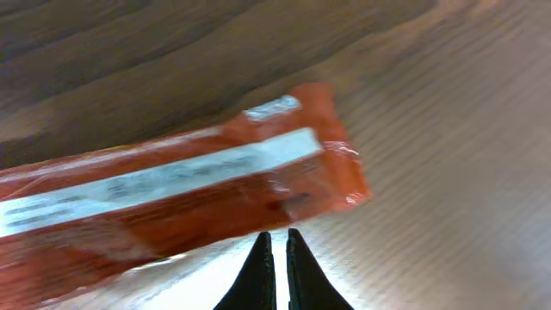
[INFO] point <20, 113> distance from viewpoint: 9.3 cm
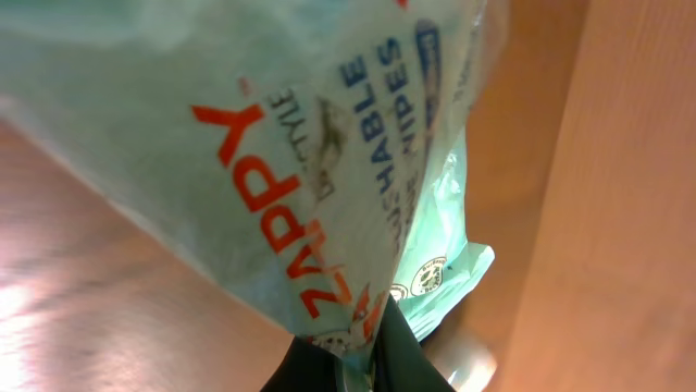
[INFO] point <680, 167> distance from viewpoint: 34.8 cm
